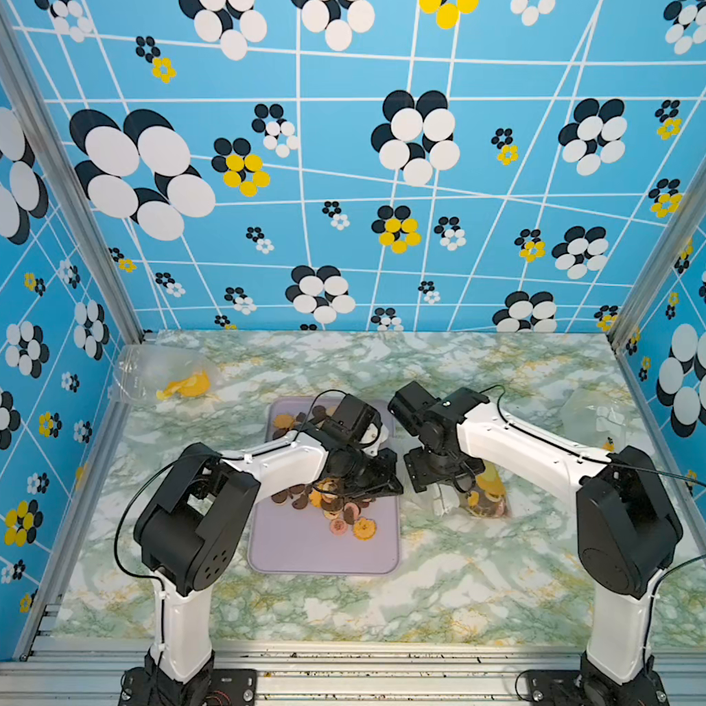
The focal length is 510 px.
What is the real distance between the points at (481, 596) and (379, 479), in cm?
26.6
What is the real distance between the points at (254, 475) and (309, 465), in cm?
12.9
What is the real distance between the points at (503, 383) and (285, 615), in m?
0.672
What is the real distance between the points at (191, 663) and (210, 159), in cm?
82.4
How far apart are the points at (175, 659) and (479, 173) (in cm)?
93.1
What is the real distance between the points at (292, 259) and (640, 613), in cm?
87.6
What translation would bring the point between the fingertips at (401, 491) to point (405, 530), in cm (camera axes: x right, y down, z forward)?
0.8, 7.1, 0.3
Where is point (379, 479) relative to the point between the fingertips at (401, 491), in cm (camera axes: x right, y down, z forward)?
-4.6, -3.8, -8.6
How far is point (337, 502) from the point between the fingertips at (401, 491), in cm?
11.9
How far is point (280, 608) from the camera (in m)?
0.839
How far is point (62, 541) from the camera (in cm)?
96.2
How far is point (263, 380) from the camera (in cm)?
114.9
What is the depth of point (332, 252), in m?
1.088
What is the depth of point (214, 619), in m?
0.829
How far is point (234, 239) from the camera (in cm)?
106.8
